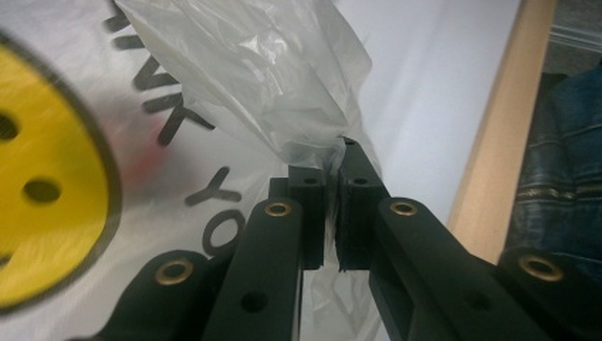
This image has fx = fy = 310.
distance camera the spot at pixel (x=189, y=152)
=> 22.1 centimeters
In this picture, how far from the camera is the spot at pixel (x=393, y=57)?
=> 28.9 centimeters
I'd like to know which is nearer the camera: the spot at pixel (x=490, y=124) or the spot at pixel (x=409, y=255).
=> the spot at pixel (x=409, y=255)
